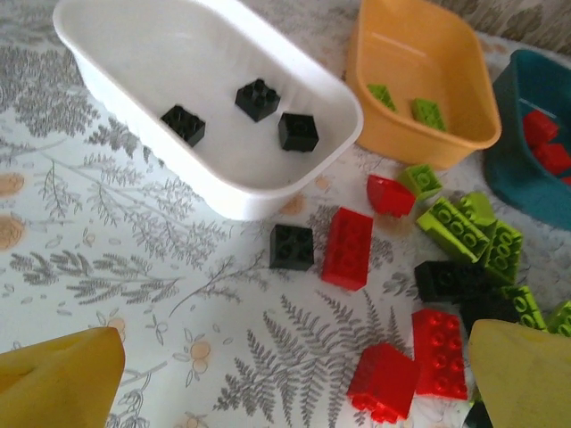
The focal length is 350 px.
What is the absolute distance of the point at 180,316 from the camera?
24.4 centimetres

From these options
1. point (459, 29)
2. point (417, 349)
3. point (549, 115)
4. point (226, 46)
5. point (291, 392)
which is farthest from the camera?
point (549, 115)

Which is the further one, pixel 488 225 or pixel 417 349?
pixel 488 225

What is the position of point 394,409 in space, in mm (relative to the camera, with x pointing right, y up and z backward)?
(69, -126, -223)

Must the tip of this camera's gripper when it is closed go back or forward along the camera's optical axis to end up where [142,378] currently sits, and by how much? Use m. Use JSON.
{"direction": "forward", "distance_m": 0.125}

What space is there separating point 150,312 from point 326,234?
6.18 inches

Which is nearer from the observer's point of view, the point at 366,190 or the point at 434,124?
the point at 366,190

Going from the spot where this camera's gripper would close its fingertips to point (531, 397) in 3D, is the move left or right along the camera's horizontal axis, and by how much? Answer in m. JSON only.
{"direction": "right", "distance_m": 0.048}

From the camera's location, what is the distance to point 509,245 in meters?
0.349

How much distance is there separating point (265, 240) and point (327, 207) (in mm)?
71

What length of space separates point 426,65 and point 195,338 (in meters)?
0.466

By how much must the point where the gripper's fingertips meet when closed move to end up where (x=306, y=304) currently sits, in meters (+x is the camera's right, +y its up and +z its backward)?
(0.012, -0.037, -0.180)

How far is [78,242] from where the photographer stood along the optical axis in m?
0.247

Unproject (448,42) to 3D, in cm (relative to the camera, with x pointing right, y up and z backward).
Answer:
(21.7, 23.4, -46.6)

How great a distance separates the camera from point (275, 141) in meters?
0.341

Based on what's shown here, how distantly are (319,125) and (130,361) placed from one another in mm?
260

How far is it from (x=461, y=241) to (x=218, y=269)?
0.228 meters

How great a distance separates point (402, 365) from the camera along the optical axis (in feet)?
0.786

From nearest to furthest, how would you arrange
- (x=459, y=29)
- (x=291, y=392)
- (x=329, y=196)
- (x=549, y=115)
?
(x=291, y=392) → (x=329, y=196) → (x=459, y=29) → (x=549, y=115)

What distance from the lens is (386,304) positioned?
0.294 m

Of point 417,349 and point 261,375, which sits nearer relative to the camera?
point 261,375

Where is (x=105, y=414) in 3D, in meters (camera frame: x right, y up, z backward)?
(-0.047, -0.051, -0.088)

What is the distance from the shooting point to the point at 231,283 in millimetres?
265

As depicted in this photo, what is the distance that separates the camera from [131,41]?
337 millimetres

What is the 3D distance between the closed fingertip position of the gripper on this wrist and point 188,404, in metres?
0.166

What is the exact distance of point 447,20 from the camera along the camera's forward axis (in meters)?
0.455

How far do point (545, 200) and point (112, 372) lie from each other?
42.2 cm
